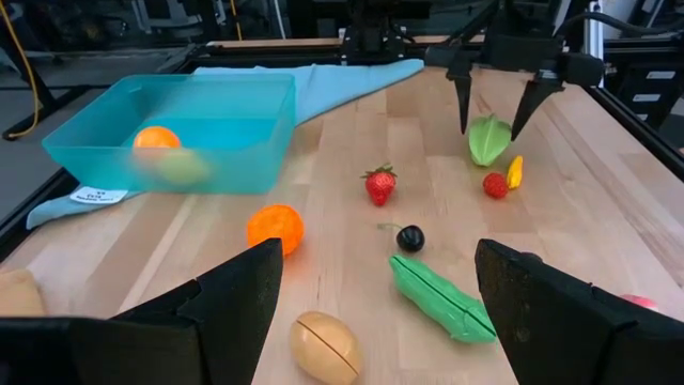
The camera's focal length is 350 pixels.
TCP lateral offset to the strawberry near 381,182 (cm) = right 3
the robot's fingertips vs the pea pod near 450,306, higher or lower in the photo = higher
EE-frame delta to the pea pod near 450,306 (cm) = right 7 / down 10 / forward 11
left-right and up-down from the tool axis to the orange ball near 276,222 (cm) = left 7 / down 7
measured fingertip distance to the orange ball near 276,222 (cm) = 21
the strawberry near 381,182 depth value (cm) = 36
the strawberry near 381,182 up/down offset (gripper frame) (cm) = down 5
